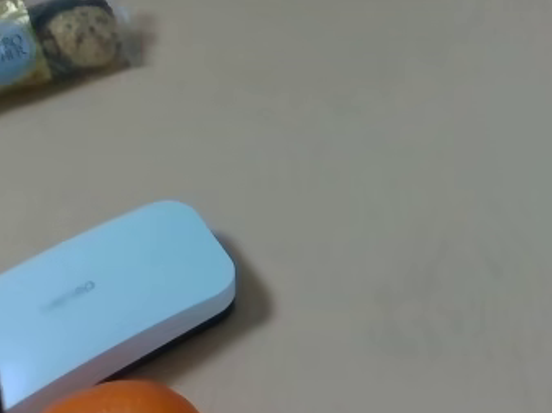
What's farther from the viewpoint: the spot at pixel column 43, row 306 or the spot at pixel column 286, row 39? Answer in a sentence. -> Given the spot at pixel column 43, row 306 and the spot at pixel column 286, row 39, the farther one from the lens is the spot at pixel column 286, row 39.
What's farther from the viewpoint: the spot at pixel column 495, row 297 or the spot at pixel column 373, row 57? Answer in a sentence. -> Given the spot at pixel column 495, row 297 and the spot at pixel column 373, row 57, the farther one from the lens is the spot at pixel column 373, row 57.
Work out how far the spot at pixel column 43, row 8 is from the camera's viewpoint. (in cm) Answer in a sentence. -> The spot at pixel column 43, row 8 appears at a camera distance of 53.2 centimeters.
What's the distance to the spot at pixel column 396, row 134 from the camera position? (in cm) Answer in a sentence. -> Seen from the camera, the spot at pixel column 396, row 134 lies at a depth of 50.5 centimeters.
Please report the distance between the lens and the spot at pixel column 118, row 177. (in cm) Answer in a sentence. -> The range from the camera to the spot at pixel column 118, row 177 is 50.5 centimeters.
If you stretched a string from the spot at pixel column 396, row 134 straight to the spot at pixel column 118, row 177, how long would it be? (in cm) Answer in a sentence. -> Going straight from the spot at pixel column 396, row 134 to the spot at pixel column 118, row 177 covers 14.1 centimeters.
